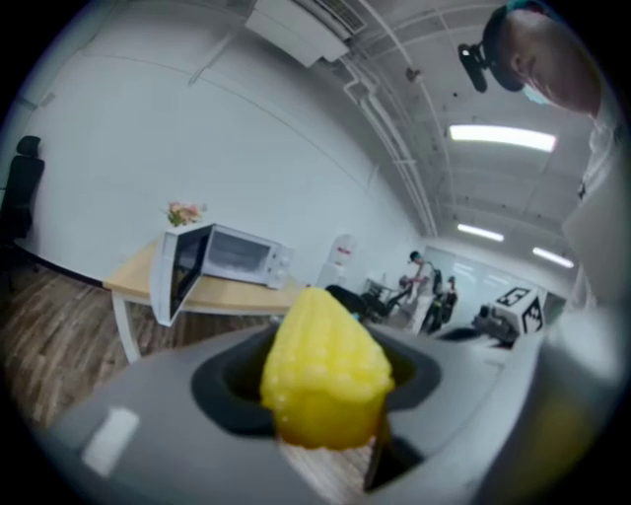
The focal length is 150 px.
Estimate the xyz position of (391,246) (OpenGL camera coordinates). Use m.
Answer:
(1.805, 0.167, -3.366)

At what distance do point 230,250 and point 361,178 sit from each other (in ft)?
7.018

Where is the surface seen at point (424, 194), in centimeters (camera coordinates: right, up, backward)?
(213.6, 116.1, -247.6)

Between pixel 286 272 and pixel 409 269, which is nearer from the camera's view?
pixel 286 272

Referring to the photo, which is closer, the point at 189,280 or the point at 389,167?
the point at 189,280

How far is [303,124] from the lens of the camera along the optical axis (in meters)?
1.368

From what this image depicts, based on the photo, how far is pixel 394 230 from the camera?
3.263 m

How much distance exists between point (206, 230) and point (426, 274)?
9.484ft

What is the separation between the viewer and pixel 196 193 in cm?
101.1

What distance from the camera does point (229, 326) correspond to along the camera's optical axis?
1.233 meters

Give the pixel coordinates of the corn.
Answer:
(326, 366)

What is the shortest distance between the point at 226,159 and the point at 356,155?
176.9 cm

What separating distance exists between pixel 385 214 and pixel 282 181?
221.2cm

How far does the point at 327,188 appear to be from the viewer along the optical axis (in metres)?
1.829

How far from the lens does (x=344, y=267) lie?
6.761 ft

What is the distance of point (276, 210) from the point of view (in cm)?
151.7

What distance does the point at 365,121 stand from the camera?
6.092 feet
